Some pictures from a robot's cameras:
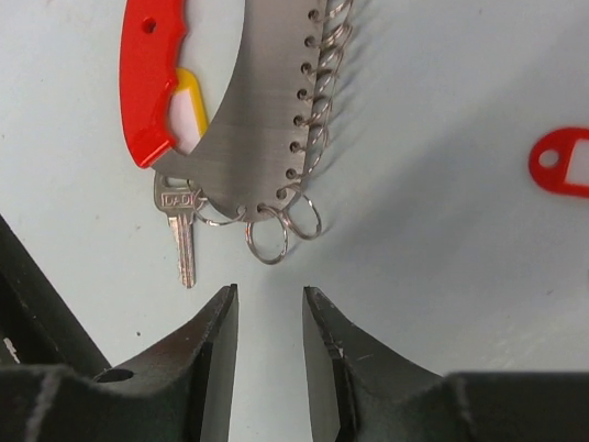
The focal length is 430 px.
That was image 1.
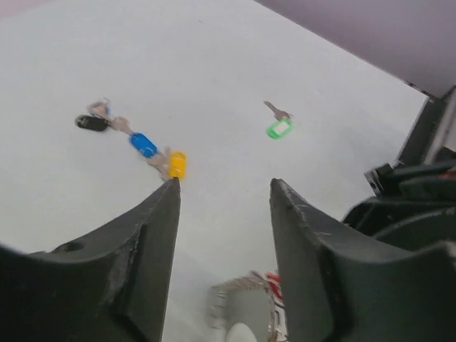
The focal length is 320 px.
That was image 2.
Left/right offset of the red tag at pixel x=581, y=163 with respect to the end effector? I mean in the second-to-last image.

Right by 0.102 m.

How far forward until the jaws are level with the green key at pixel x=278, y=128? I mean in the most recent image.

~0.279 m.

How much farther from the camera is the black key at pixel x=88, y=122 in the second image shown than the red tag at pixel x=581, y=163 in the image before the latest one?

0.328 m.

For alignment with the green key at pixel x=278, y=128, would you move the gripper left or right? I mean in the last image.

Right.

